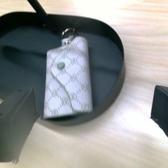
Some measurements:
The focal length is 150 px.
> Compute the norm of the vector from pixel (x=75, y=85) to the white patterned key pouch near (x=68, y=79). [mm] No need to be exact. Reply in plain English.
The segment joining pixel (x=75, y=85) and the white patterned key pouch near (x=68, y=79) has a length of 13 mm.
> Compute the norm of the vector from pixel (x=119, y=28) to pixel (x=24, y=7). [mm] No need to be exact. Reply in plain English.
The segment joining pixel (x=119, y=28) and pixel (x=24, y=7) has a length of 238 mm.
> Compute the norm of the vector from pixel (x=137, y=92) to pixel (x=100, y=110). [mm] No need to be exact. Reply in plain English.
The segment joining pixel (x=137, y=92) and pixel (x=100, y=110) has a length of 49 mm.
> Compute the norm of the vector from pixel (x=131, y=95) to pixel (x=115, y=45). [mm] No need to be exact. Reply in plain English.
The segment joining pixel (x=131, y=95) and pixel (x=115, y=45) has a length of 76 mm.
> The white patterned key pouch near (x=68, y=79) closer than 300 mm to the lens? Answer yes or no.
Yes.
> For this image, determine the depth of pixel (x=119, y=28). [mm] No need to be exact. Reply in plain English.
The estimated depth of pixel (x=119, y=28) from the camera is 228 mm.
